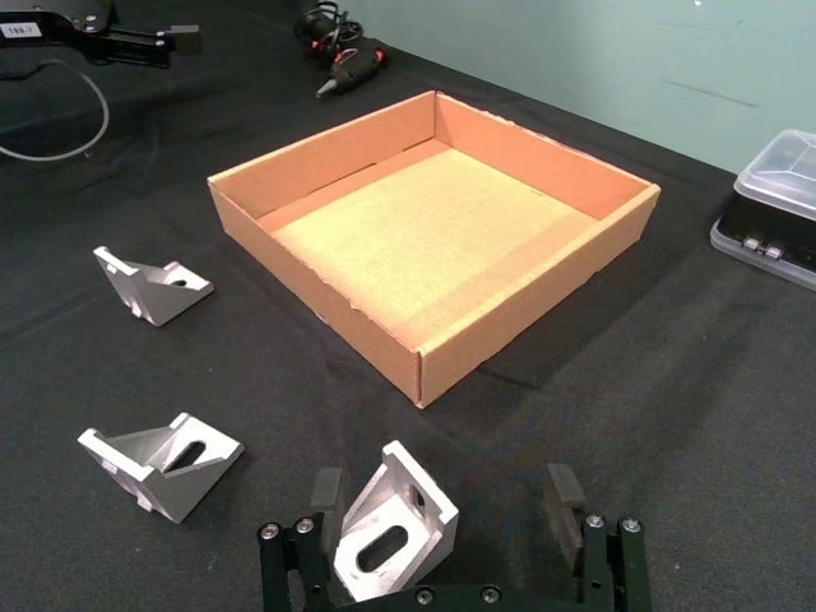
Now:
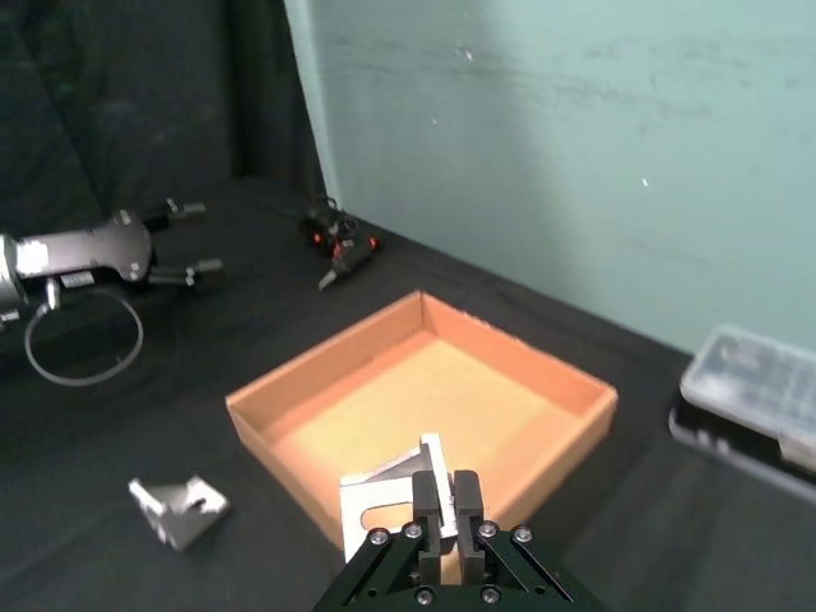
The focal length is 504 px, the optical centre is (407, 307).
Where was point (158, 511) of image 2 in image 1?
[129, 274]
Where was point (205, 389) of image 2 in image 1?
[185, 185]
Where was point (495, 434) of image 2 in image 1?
[514, 236]
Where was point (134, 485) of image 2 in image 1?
[100, 250]
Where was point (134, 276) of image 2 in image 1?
[90, 28]
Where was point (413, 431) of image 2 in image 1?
[422, 230]
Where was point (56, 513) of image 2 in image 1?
[18, 291]
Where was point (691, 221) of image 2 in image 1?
[745, 51]
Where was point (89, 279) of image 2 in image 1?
[35, 31]
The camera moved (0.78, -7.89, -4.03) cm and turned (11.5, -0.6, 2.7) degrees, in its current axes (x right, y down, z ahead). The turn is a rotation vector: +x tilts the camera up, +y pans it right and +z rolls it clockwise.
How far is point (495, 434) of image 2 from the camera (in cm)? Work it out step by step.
Same point in image 1: (514, 236)
Lens distortion: small
With the camera's turn undone = (514, 236) rotated by (-11.5, 0.6, -2.7) degrees = (517, 333)
Disparity in y = 333 - 434 = -101 px
Pixels from centre = 333 - 307 = 26 px
Depth = (focal length × move down - pixels from centre × move ahead) / disparity = (504 × (-7.89) - 26 × (-4.03)) / (-101) = (-3976.56 - (-104.78)) / (-101) = -3871.78 / (-101) = 38.3 cm
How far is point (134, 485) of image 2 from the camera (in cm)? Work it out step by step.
Same point in image 1: (100, 250)
Lens distortion: small
With the camera's turn undone = (100, 250) rotated by (-11.5, 0.6, -2.7) degrees = (107, 366)
Disparity in y = 366 - 485 = -119 px
Pixels from centre = 366 - 307 = 59 px
Depth = (focal length × move down - pixels from centre × move ahead) / disparity = (504 × (-7.89) - 59 × (-4.03)) / (-119) = (-3976.56 - (-237.77)) / (-119) = -3738.79 / (-119) = 31.4 cm
